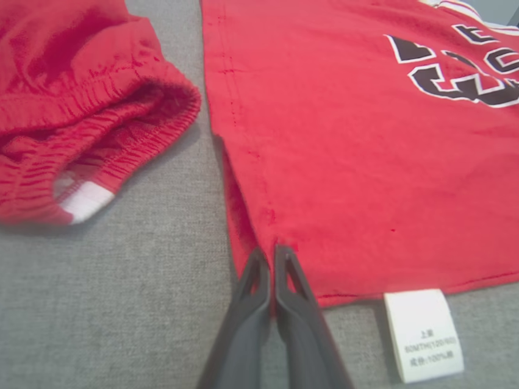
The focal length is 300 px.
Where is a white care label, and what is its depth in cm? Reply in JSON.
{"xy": [424, 334], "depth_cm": 10.9}
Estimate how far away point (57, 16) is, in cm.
12.9
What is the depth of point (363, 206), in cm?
14.1
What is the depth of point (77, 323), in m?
0.103
